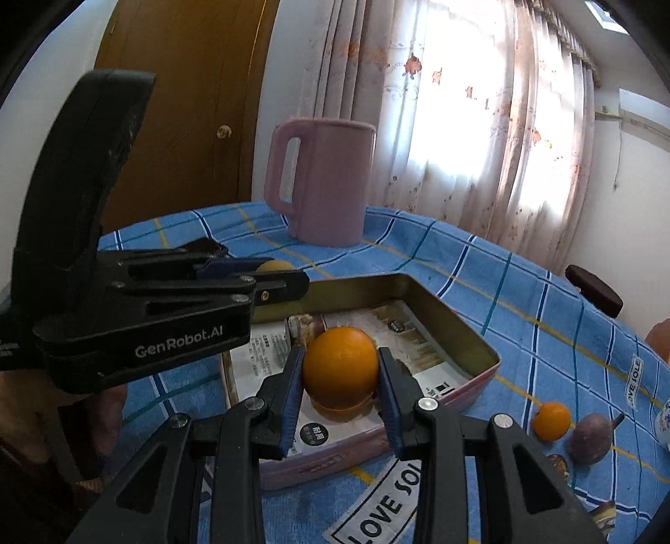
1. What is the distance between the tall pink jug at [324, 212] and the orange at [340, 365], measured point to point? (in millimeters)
Just about 341 mm.
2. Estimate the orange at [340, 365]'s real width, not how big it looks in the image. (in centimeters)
Roughly 3.2 cm.
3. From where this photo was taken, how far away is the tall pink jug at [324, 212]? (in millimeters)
Close to 404 mm.
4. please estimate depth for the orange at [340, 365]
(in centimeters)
Estimated at 9.9 cm.
